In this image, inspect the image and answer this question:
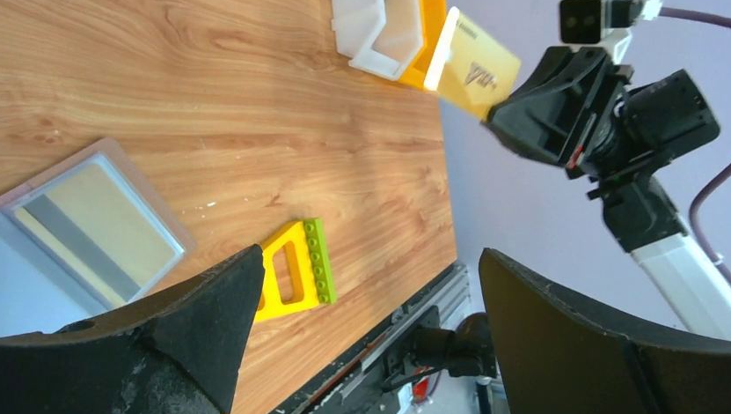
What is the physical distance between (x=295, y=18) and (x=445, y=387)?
2.249 feet

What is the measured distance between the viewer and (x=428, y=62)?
0.65m

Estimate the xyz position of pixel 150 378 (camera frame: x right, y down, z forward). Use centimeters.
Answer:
(-4.2, 3.3, 7.4)

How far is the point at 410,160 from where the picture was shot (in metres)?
0.67

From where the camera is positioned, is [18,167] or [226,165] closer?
[18,167]

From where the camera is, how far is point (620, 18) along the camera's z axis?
321 millimetres

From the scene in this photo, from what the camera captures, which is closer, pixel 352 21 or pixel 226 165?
pixel 226 165

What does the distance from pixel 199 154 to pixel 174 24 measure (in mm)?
108

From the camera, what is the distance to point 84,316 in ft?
0.79

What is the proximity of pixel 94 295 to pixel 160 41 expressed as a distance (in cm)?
19.8

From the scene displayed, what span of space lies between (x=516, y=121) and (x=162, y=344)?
28.9 centimetres

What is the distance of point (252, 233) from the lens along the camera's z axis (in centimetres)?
37.0

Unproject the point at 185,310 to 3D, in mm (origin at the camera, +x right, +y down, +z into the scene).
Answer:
(-41, 24, 87)

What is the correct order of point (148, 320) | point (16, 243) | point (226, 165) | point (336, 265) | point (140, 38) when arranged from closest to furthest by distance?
point (148, 320)
point (16, 243)
point (140, 38)
point (226, 165)
point (336, 265)

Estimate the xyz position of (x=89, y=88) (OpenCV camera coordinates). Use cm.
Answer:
(-18.8, -8.1, 26.1)

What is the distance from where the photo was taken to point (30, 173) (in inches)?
9.15

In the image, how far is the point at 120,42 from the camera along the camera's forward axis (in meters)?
0.28

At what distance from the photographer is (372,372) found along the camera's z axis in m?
0.53

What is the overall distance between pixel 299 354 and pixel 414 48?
17.04 inches

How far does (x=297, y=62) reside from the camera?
440 mm

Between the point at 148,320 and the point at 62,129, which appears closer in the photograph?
the point at 148,320

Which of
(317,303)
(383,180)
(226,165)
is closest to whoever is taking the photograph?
(226,165)

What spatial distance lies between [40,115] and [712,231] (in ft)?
2.90
